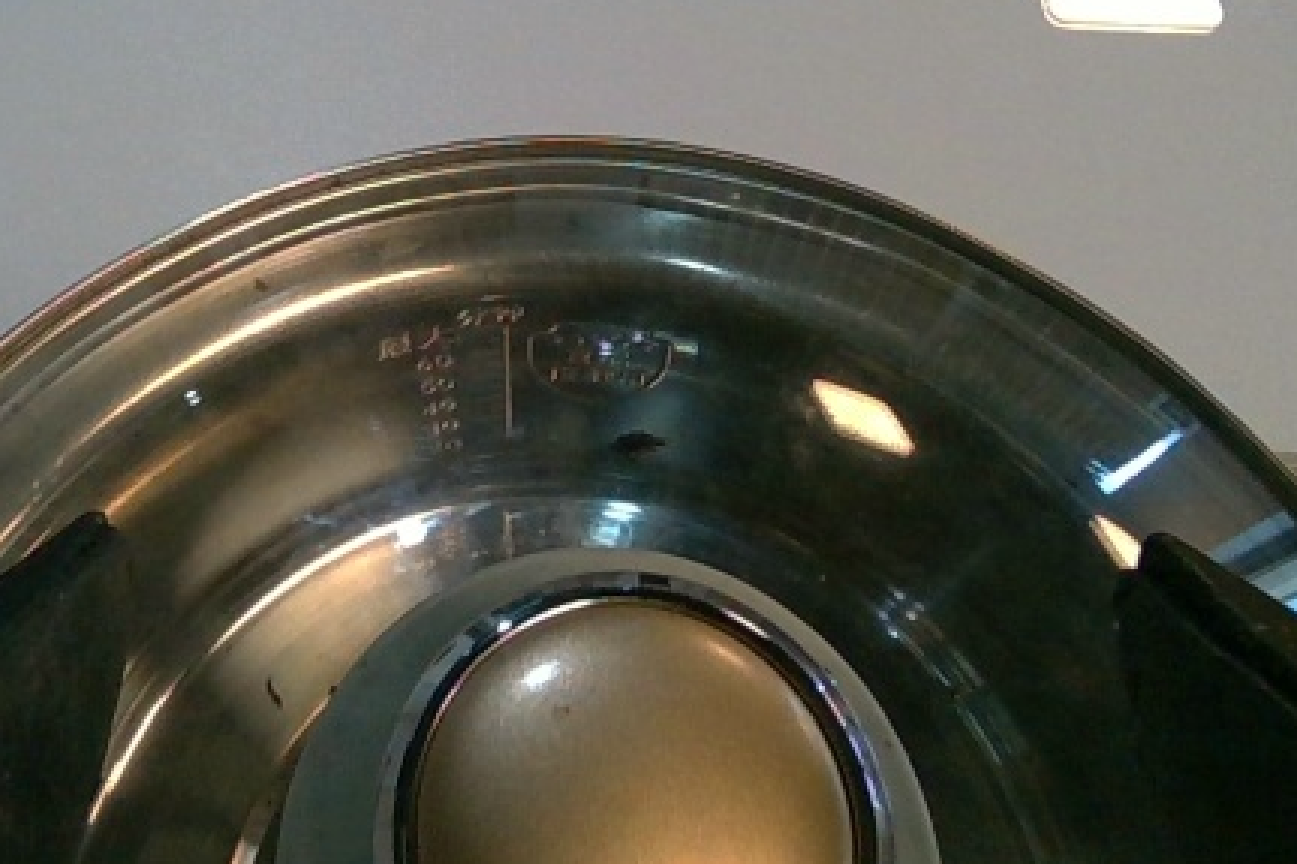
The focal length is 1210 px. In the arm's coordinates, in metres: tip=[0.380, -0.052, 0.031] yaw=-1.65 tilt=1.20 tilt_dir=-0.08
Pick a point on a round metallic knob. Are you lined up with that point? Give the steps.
Round metallic knob: pixel (633, 826)
Where the gripper would land if it went straight down: (599, 625)
Error right in the image ≈ 0.002 m
Error up in the image ≈ -0.018 m
Image right, in the arm's axes = (cos(yaw), sin(yaw)) = (cos(-1.65), sin(-1.65)) = (-0.079, -0.997)
Image up, in the arm's axes = (-sin(yaw), cos(yaw)) = (0.997, -0.079)
Move = error right × image right + error up × image up = 0.002 × (-0.079, -0.997) + (-0.018) × (0.997, -0.079) = (-0.018, -0.001) m
Goal = tip + move = (0.380, -0.052) + (-0.018, -0.001) = (0.362, -0.053) m
Distance to move = √((-0.018)² + (-0.001)²) = 0.018 m
Lined up (within 0.02 m)? 0.018 < 0.02, so yes
